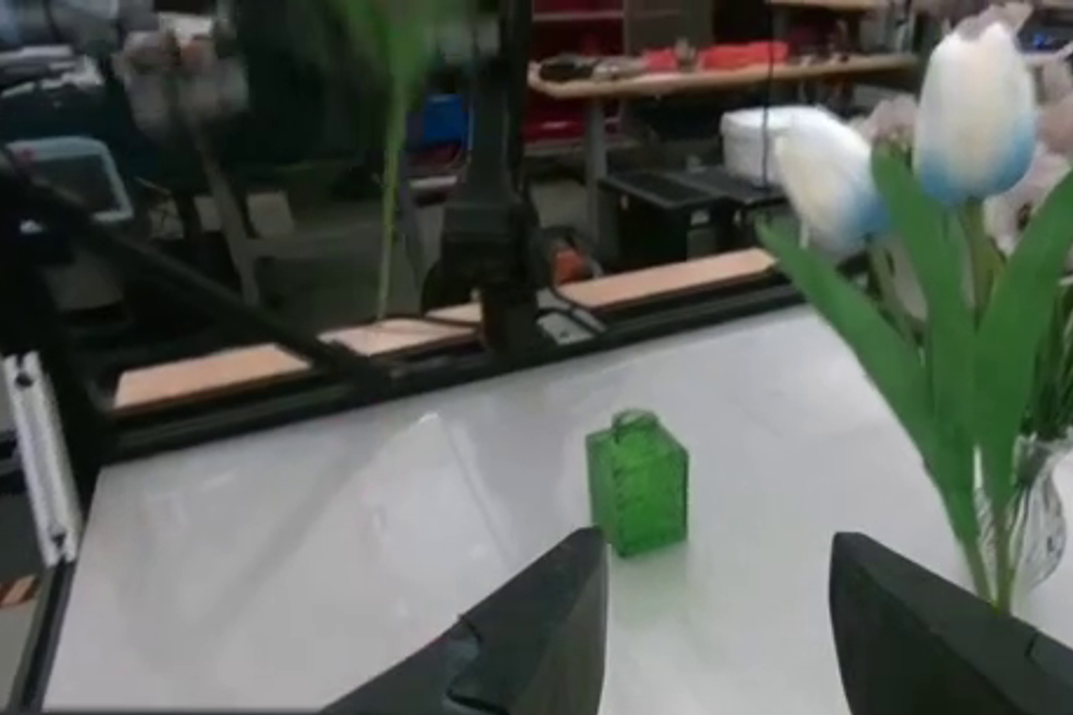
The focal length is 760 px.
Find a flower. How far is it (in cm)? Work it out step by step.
Position in the image: (980, 116)
Edge pixels: (920, 108), (1037, 119)
Apparent size = sqrt((1037 - 920)^2 + (119 - 108)^2) = 118 px
True size ≈ 3.1 cm
Depth = focal length * true size / apparent size = 760 * 3.1 / 118 = 20.0 cm
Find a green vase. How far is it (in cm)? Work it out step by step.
Position in the image: (636, 455)
Edge pixels: (635, 410), (642, 551)
Apparent size = sqrt((642 - 635)^2 + (551 - 410)^2) = 141 px
True size ≈ 9.3 cm
Depth = focal length * true size / apparent size = 760 * 9.3 / 141 = 50.1 cm
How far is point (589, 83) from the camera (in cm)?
299.8
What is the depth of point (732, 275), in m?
0.905
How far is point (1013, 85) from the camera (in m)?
0.205
